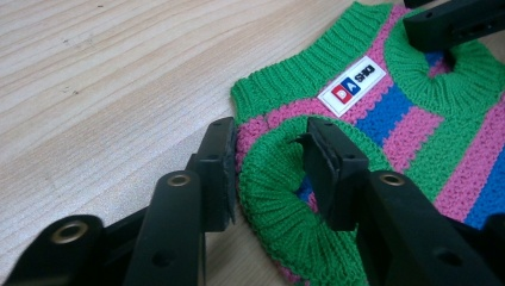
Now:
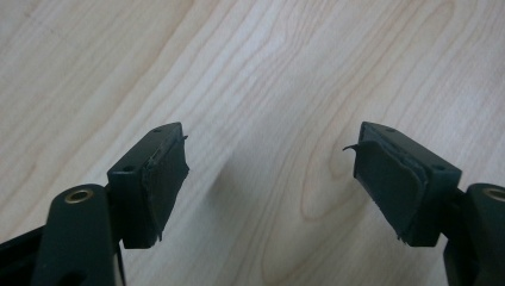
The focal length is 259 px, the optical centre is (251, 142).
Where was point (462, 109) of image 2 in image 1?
out of view
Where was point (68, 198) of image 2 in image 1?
on the gripper
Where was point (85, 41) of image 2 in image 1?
out of view
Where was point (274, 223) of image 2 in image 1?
out of view
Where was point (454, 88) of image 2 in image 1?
out of view
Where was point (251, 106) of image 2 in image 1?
out of view
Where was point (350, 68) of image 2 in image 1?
out of view
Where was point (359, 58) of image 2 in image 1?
out of view
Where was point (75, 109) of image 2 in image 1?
out of view
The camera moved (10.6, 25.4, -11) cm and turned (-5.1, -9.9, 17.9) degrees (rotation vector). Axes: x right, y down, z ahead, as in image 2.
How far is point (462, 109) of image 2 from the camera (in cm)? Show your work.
Match in image 1: out of view, so can't triangulate
Estimated depth: about 11.2 cm
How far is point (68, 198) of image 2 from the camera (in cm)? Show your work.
Match in image 1: it moves with the camera, so can't triangulate
Estimated depth: about 6.6 cm
